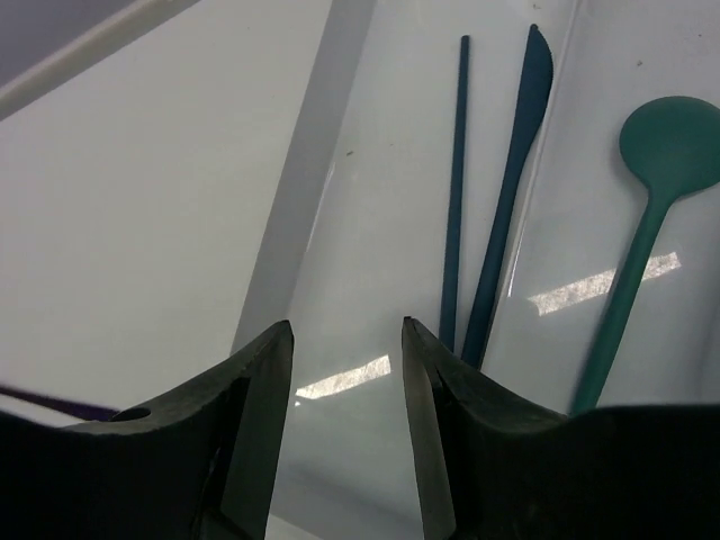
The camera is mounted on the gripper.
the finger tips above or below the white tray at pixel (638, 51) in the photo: below
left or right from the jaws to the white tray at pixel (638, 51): right
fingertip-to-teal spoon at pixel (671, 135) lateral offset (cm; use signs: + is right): 13
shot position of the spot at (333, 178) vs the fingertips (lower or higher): higher
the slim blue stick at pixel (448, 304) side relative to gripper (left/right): right
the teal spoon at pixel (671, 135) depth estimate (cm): 18
